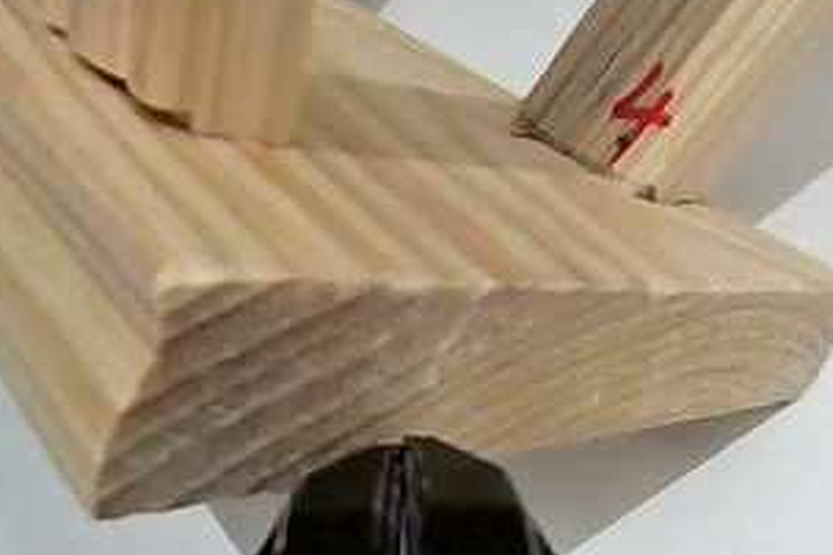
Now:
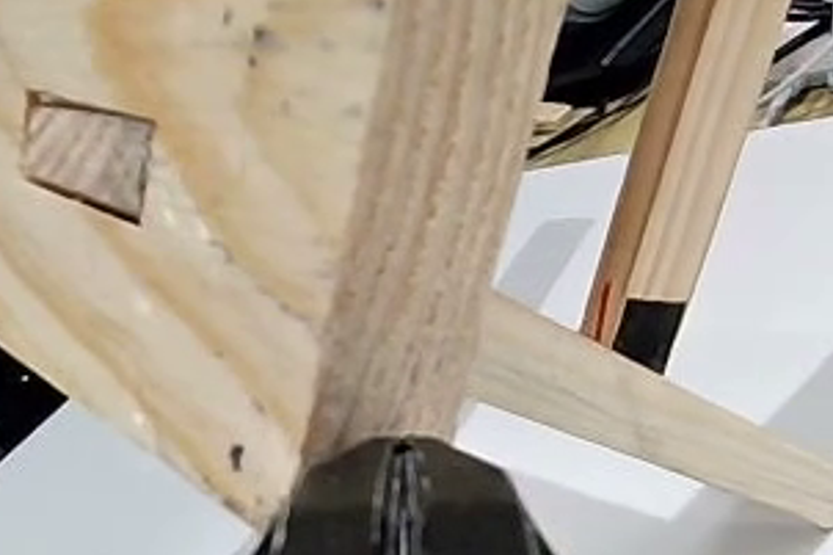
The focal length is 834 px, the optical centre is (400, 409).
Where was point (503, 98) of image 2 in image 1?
moved
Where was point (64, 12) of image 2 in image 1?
out of view
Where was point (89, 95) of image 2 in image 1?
out of view
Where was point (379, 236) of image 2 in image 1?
moved
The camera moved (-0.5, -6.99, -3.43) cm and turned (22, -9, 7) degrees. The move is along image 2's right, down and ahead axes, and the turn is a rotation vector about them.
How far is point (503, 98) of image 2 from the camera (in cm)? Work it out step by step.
Match in image 1: it moved, so can't triangulate
Estimated depth ≈ 10.3 cm
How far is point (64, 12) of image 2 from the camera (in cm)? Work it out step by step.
Match in image 1: out of view, so can't triangulate
Estimated depth ≈ 12.4 cm
